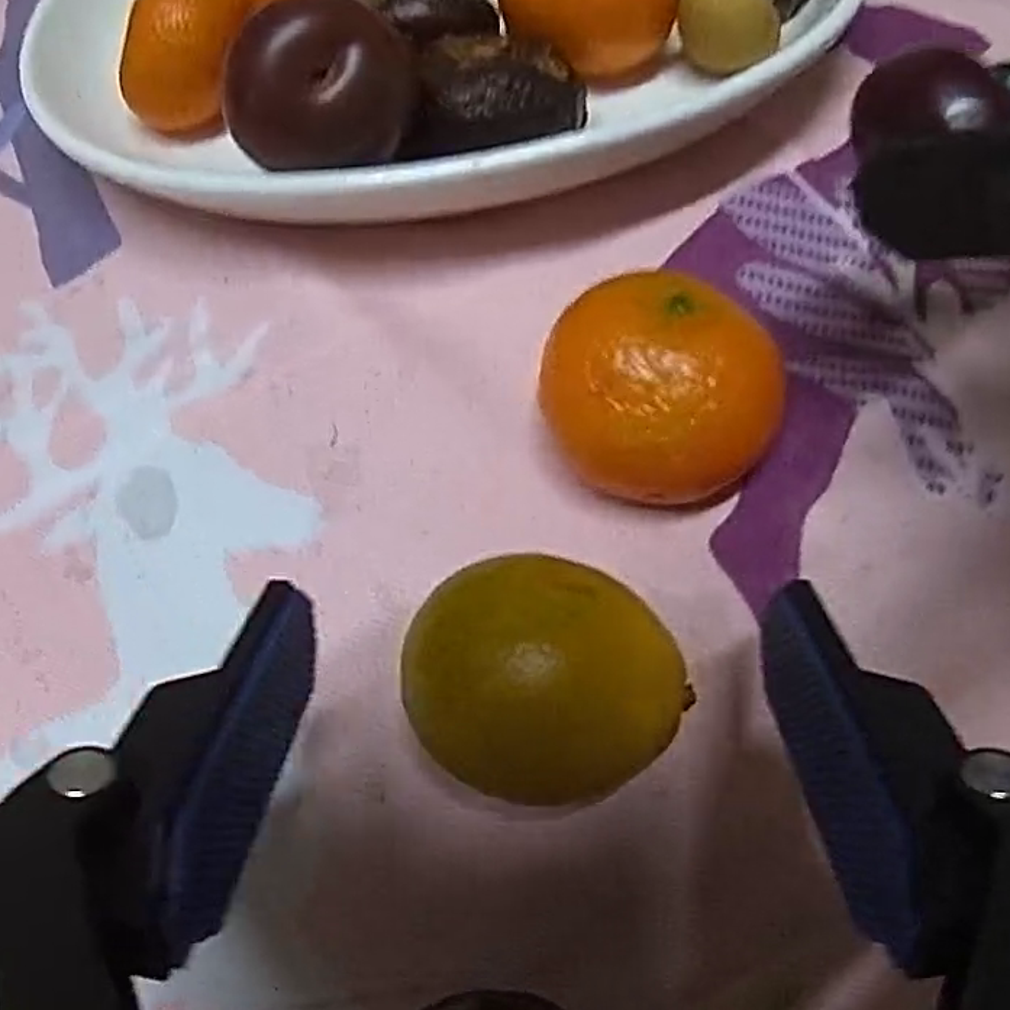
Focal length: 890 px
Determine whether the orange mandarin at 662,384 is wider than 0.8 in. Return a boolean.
true
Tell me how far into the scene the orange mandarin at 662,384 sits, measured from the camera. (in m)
approx. 0.14 m
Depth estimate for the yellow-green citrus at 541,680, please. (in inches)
approx. 4 in
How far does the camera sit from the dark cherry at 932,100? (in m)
approx. 0.12 m
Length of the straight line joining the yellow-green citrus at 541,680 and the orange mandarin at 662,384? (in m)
approx. 0.05 m
